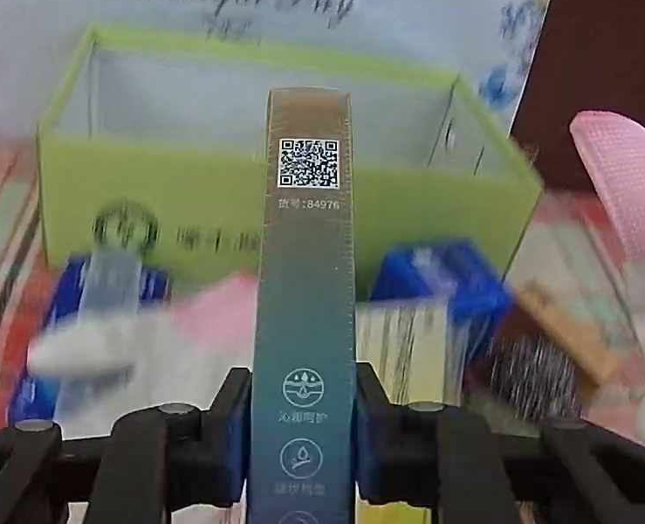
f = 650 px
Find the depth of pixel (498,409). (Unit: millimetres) Looks like 287 mm.
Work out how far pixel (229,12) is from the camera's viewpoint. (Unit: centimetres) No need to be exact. Looks like 39 cm.
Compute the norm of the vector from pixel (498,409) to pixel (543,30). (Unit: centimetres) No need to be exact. I'd say 29 cm.
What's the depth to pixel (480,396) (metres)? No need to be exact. Approximately 0.30 m.
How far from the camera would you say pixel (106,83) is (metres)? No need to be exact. 0.40 m or so.
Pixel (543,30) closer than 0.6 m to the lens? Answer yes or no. yes
